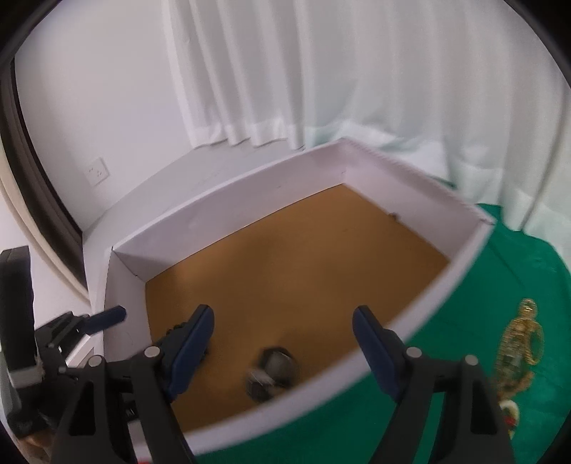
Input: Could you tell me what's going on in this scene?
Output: A robot gripper with dark fingers is reaching over a large open container with pale sides and a brown bottom, which holds a couple of dark items. The container rests on a green surface, with some small tan or brownish items off to the right. Pale curtains hang in the background, and part of another black mechanical device shows at the left.
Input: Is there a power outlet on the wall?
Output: Yes, there is an outlet on the wall at the left.
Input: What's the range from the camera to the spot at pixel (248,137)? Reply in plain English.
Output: The estimated depth of the spot at pixel (248,137) from the camera is 77.8 centimeters.
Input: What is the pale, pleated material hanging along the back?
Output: It looks like a set of curtains.
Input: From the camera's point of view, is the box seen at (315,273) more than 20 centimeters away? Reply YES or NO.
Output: YES.
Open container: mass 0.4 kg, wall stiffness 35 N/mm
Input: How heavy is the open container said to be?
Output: 0.4 kg
